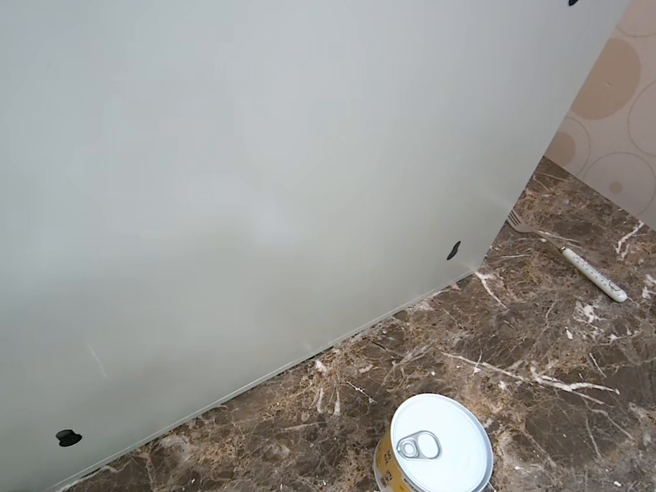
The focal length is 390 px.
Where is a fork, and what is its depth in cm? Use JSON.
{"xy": [608, 287], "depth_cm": 46.2}
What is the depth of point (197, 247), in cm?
22.3
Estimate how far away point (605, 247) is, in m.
0.518
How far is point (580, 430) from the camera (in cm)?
36.8
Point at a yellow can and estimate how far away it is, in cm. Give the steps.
Location: (432, 465)
Edge pixels: (380, 490), (478, 421)
Span in the image = √((478 − 380)² + (490 − 421)²) = 120 px
Actual span ≈ 9.2 cm
Depth = focal length × actual span ÷ span in the image = 390 × 9.2 ÷ 120 = 29.9 cm
